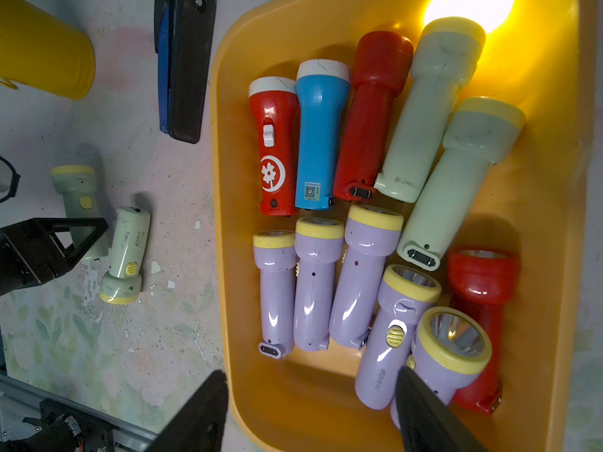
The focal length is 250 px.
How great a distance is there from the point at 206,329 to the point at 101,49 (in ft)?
1.319

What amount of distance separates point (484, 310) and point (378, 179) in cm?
12.4

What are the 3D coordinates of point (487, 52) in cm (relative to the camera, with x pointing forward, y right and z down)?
(20.4, 14.8, -12.8)

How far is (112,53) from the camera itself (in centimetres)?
37.0

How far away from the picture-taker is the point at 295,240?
23.8 cm

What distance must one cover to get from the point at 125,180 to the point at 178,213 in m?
0.109

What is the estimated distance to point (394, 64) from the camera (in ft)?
0.658

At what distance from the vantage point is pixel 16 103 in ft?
1.522

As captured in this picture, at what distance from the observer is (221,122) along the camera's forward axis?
229mm

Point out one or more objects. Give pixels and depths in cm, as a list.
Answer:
- tray (550, 274): 15.7 cm

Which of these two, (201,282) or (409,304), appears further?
(201,282)

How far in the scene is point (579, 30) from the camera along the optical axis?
5.45 inches

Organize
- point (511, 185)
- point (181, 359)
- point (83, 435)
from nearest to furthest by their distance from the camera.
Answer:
1. point (511, 185)
2. point (181, 359)
3. point (83, 435)

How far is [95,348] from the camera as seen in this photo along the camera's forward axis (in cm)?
43.6

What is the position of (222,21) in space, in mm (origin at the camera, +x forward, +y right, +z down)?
(302, -92, -220)

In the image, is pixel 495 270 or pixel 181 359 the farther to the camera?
pixel 181 359

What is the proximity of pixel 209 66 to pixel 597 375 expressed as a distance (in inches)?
18.36

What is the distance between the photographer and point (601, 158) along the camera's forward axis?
0.188 m
